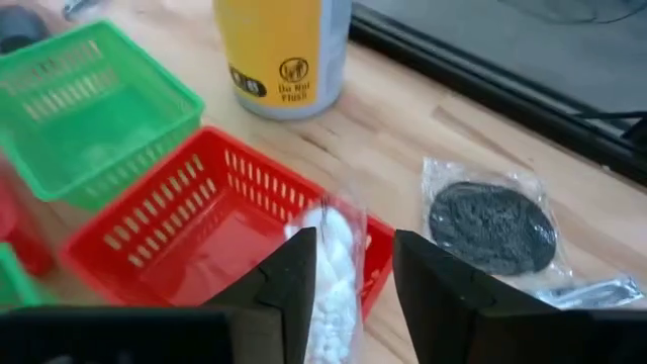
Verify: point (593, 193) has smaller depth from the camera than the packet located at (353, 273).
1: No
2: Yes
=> 1
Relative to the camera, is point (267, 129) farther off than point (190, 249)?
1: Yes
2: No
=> 1
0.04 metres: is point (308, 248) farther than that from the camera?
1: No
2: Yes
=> 2
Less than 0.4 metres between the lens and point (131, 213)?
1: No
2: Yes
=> 2
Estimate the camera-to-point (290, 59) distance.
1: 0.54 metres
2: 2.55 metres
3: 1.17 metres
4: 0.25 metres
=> 4
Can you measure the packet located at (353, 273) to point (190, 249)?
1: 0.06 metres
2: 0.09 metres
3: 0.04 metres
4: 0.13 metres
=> 4
